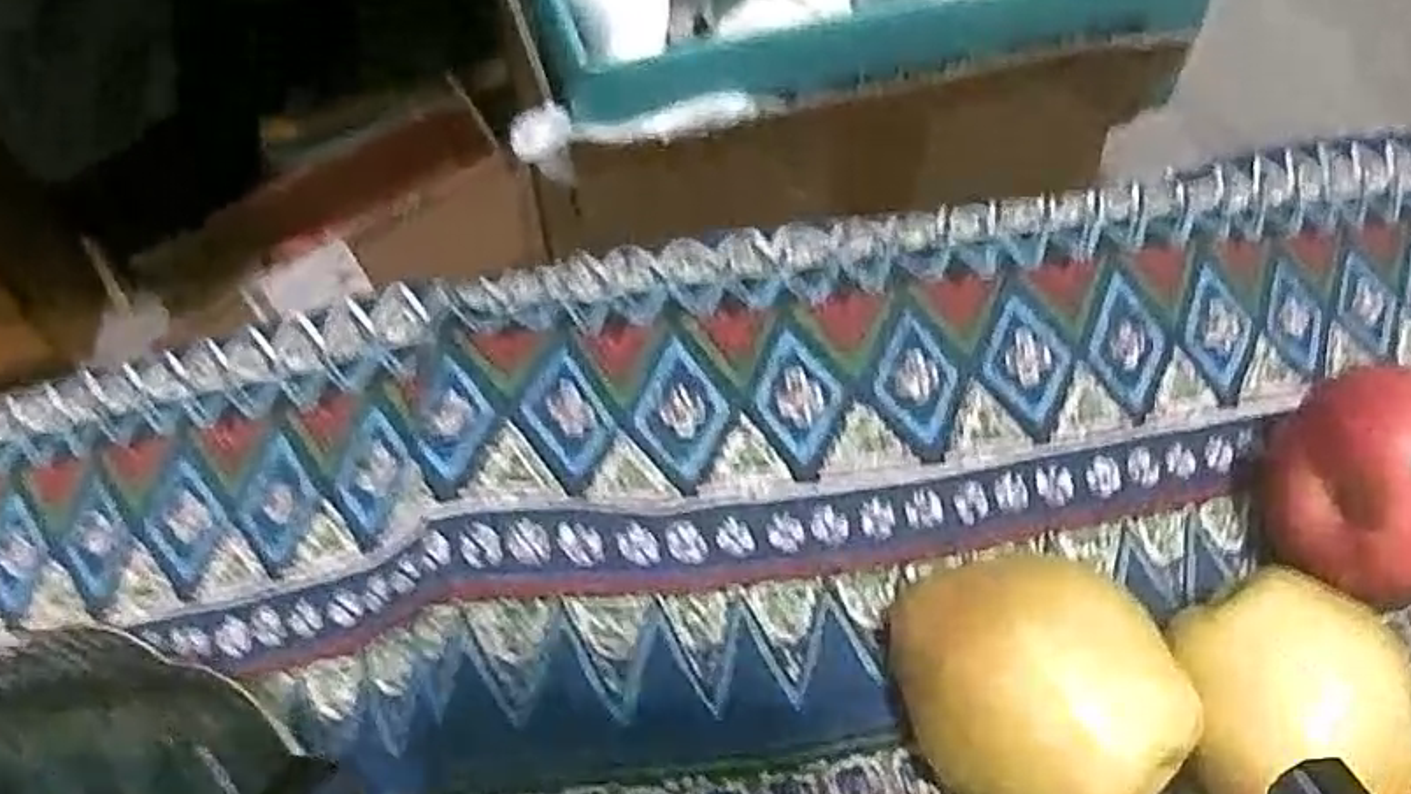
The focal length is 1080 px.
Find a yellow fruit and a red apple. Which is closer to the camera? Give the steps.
Yellow fruit: at (1045, 692), depth ~ 23.7 cm
Red apple: at (1376, 469), depth ~ 26.7 cm
Comparison: 23.7 < 26.7
Answer: yellow fruit
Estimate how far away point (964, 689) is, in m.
0.247
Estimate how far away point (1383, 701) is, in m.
0.240
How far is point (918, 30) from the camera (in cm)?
47.4
